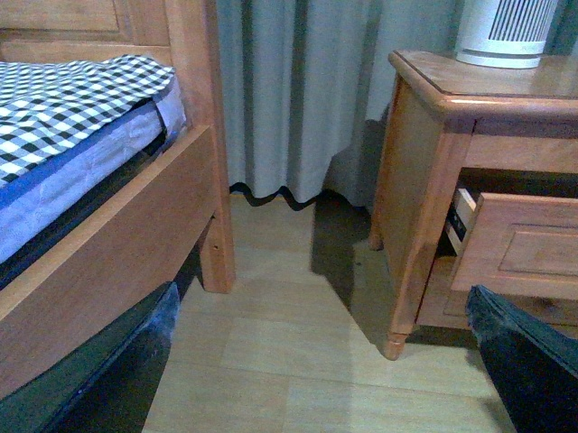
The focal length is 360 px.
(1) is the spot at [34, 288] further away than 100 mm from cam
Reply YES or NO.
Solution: YES.
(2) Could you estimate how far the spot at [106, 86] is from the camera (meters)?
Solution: Approx. 0.432 m.
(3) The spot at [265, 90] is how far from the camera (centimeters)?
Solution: Approx. 94.8 cm.
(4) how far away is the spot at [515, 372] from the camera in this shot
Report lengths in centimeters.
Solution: Approx. 8.2 cm.
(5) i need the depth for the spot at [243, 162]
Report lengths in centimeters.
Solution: Approx. 112.6 cm.
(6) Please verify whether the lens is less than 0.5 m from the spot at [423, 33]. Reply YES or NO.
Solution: NO.
